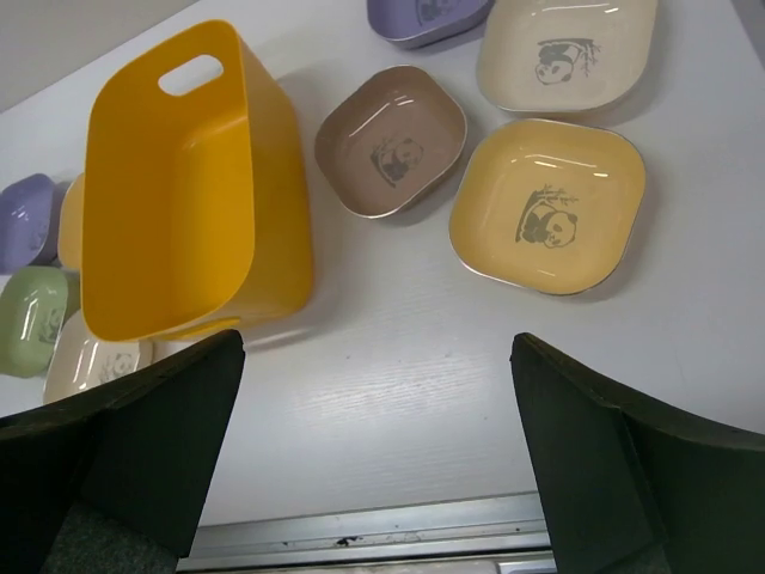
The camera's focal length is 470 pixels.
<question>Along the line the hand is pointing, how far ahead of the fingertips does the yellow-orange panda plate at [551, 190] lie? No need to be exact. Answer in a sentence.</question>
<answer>Ignoring sideways offset, the yellow-orange panda plate at [551, 190] is ahead of the fingertips along the tool axis by 25 cm.</answer>
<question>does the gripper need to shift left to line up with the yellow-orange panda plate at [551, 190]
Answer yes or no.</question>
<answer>No.</answer>
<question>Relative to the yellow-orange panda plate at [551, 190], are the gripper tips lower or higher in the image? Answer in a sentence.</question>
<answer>In the image, the gripper tips appear lower than the yellow-orange panda plate at [551, 190].</answer>
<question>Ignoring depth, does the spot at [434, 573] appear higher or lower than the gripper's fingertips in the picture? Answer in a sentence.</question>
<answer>The spot at [434, 573] is lower in the picture.</answer>
